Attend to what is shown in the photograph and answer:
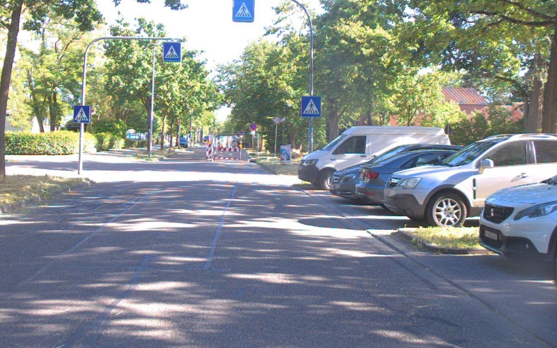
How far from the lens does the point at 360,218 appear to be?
1416cm

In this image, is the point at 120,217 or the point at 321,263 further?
the point at 120,217

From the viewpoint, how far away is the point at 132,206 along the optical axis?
15.5 metres

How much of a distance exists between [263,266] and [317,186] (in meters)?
16.4

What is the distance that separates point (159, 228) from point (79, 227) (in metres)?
1.58

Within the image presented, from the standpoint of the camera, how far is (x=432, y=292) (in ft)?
23.9

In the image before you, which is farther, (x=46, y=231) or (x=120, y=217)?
(x=120, y=217)

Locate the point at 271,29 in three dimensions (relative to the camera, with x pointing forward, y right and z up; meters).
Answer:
(35.92, -0.39, 7.26)

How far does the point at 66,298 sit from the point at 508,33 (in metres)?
20.6

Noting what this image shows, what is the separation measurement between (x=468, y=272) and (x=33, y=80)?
57.0 metres

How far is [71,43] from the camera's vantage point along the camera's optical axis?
62962 millimetres

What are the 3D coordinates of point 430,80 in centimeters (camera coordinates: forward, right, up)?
(5943, 1305, 772)

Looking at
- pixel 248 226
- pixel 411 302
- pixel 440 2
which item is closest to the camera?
pixel 411 302

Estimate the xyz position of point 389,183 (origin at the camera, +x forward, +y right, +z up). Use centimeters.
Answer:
(1374, 219, -17)

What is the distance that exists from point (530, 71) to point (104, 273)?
29.3m

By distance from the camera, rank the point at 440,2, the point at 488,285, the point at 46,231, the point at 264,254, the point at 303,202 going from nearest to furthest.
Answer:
the point at 488,285
the point at 264,254
the point at 46,231
the point at 303,202
the point at 440,2

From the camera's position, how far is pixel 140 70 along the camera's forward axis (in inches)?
2292

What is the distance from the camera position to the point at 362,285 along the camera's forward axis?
7516 mm

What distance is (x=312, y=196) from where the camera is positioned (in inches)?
793

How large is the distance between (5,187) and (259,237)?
10071 mm

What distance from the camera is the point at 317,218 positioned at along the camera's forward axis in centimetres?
1409

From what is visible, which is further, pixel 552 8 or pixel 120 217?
pixel 552 8

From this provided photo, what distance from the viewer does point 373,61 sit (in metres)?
35.4
